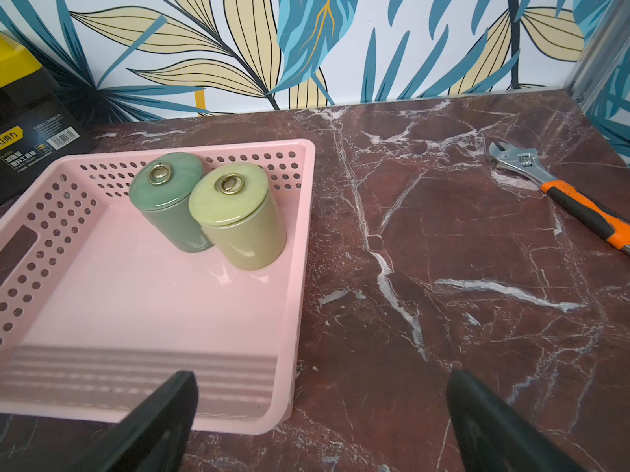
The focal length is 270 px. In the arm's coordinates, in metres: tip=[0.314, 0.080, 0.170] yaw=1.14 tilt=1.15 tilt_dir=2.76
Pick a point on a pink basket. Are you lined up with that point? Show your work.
Pink basket: pixel (84, 310)
Where the gripper would land if it went straight down: (343, 428)
Offset right in the image ≈ -0.294 m
Offset up in the image ≈ 0.106 m
Image right, in the arm's axes = (cos(yaw), sin(yaw)) = (cos(1.14), sin(1.14)) = (0.418, 0.909)
Image up, in the arm's axes = (-sin(yaw), cos(yaw)) = (-0.909, 0.418)
Move = offset right · image right + offset up · image up = -0.294 · (0.418, 0.909) + 0.106 · (-0.909, 0.418) = (-0.219, -0.223) m
New position = tip + move = (0.314, 0.080) + (-0.219, -0.223) = (0.095, -0.143) m
Length of the move = √((-0.219)² + (-0.223)²) = 0.313 m
Lined up (within 0.02 m)? 0.313 ≥ 0.02, so no
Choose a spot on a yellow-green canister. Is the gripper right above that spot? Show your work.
Yellow-green canister: pixel (233, 207)
Where the gripper would land if it went straight down: (343, 428)
Offset right in the image ≈ -0.087 m
Offset up in the image ≈ 0.147 m
Image right, in the arm's axes = (cos(yaw), sin(yaw)) = (cos(1.14), sin(1.14)) = (0.418, 0.909)
Image up, in the arm's axes = (-sin(yaw), cos(yaw)) = (-0.909, 0.418)
Move = offset right · image right + offset up · image up = -0.087 · (0.418, 0.909) + 0.147 · (-0.909, 0.418) = (-0.170, -0.018) m
New position = tip + move = (0.314, 0.080) + (-0.170, -0.018) = (0.144, 0.062) m
Length of the move = √((-0.170)² + (-0.018)²) = 0.171 m
Lined up (within 0.02 m)? 0.171 ≥ 0.02, so no
